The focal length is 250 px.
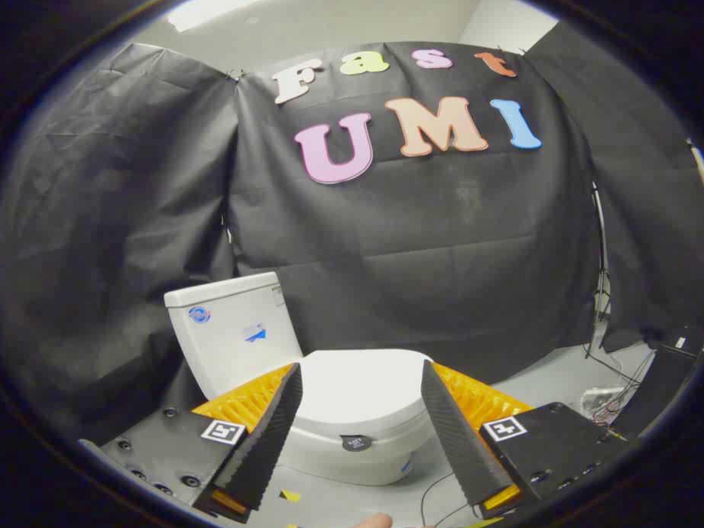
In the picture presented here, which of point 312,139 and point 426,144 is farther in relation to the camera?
point 312,139

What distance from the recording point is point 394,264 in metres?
0.811

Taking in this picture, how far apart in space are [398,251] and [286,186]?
0.501 meters

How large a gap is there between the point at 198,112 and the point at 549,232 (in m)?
1.506

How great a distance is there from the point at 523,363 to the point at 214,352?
1023 mm

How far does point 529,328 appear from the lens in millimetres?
715

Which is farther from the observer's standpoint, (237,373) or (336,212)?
(336,212)

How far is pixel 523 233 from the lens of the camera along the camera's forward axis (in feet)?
2.290

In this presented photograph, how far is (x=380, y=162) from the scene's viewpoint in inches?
31.57

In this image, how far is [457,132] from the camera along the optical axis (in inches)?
27.92

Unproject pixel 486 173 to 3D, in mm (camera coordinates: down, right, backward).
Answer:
(-364, 455, -718)

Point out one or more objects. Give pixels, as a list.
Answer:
- person [368,526]

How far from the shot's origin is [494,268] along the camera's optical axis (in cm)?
73.1

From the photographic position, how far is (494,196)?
2.355ft

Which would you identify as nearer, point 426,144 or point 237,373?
point 237,373

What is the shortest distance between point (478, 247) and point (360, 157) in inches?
21.09

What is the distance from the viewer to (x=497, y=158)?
2.299 ft

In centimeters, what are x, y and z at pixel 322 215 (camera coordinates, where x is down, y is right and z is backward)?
(-19.5, -10.6, -86.6)
